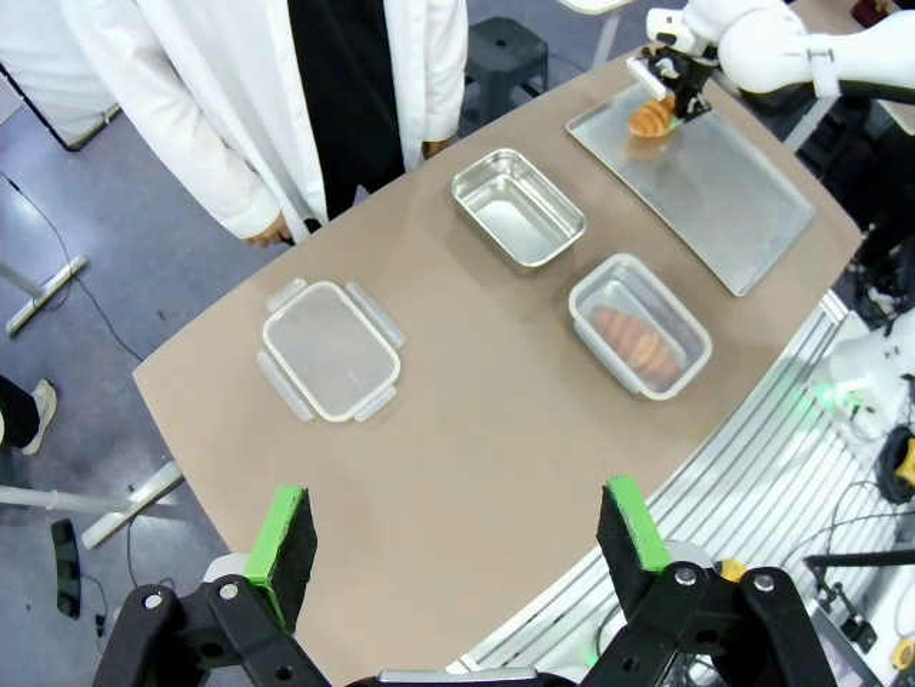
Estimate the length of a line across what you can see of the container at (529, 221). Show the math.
True size: about 18.3 cm
Opposite edges: (472, 165), (559, 252)
Apparent size = sqrt((559 - 472)^2 + (252 - 165)^2) = 123 px
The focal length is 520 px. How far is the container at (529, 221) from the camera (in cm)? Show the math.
Depth = focal length * true size / apparent size = 520 * 18.3 / 123 = 77.4 cm
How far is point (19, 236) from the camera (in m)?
1.747
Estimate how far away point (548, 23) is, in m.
2.140
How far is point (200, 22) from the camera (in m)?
0.426
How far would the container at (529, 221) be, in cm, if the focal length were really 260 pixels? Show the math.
Depth = focal length * true size / apparent size = 260 * 18.3 / 123 = 38.7 cm
